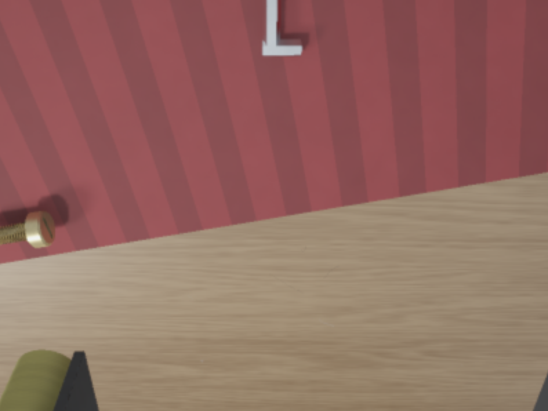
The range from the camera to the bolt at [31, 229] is 35 cm.
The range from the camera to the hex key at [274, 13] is 30 cm.
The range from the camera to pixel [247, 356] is 44 cm.
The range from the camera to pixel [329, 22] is 31 cm.
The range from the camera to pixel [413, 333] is 43 cm.
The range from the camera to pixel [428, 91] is 33 cm.
